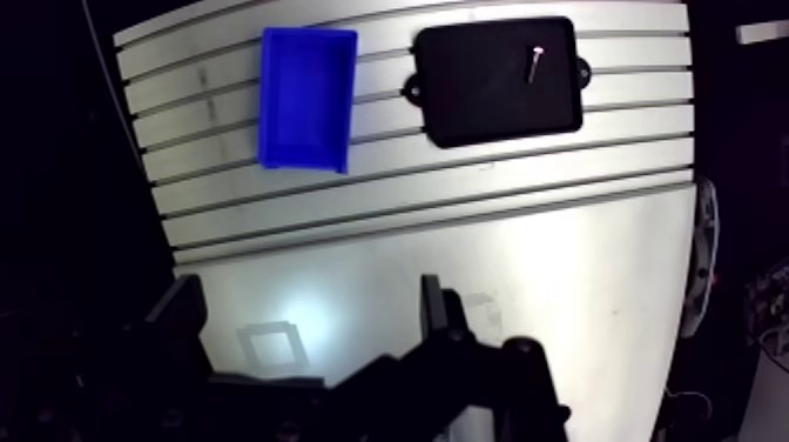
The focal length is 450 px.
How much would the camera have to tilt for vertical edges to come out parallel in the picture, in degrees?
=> Approx. 71 degrees
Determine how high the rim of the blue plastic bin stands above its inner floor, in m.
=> Approx. 0.070m
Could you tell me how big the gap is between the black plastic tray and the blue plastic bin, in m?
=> Approx. 0.067m
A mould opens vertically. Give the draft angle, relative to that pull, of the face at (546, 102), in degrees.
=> Approx. 89 degrees
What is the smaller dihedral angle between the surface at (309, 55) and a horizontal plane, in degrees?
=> Approx. 4 degrees
